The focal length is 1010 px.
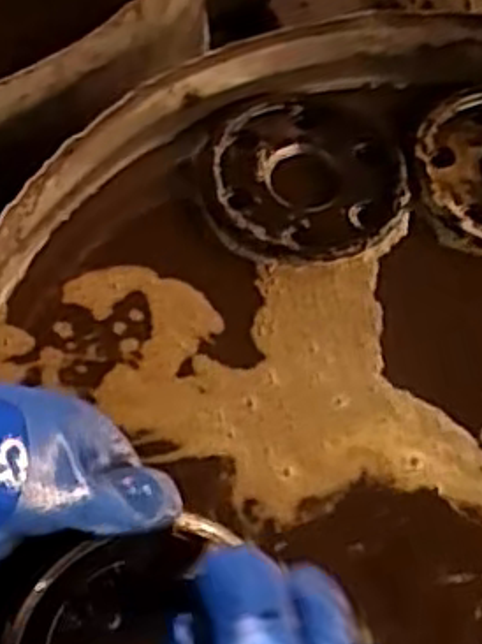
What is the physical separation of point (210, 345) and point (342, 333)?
0.07 meters

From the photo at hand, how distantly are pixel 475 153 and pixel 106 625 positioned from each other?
0.35m

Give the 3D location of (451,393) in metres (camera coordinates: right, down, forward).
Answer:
(0.108, 0.037, 0.546)

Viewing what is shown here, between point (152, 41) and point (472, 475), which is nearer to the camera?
point (472, 475)

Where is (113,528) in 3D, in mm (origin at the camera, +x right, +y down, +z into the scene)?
(-52, 83, 403)

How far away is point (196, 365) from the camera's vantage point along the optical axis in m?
0.54

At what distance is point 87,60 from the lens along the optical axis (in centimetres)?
58.0

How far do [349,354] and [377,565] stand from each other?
4.45 inches

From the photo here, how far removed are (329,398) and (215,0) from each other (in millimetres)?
634

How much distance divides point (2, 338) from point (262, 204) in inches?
6.62

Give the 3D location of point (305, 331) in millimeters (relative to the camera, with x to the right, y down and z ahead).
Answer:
(34, 5, 556)

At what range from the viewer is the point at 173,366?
0.54 m

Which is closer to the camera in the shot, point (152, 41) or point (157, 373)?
point (157, 373)

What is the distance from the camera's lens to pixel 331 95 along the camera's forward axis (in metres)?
0.63

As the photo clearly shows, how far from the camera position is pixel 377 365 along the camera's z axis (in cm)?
54.9

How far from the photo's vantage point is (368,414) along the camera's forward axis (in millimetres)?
535

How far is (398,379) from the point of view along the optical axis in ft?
1.79

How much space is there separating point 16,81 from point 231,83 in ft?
0.42

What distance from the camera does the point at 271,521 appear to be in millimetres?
505

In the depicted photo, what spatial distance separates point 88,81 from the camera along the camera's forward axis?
59.5cm
